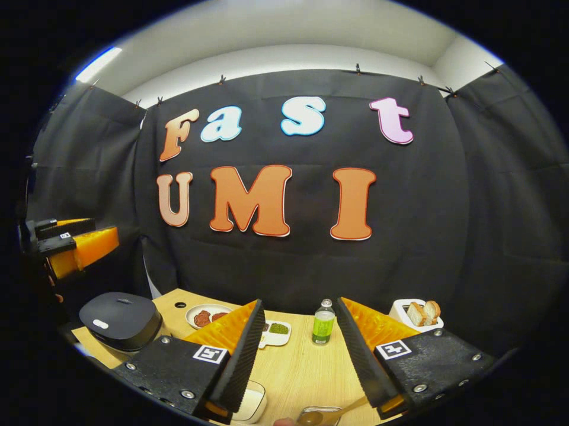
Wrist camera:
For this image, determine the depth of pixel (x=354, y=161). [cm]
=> about 68.1 cm
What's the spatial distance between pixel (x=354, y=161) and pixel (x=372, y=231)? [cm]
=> about 31.1 cm
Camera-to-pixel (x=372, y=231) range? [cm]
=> about 66.5 cm
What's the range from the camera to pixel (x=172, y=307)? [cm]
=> about 64.6 cm
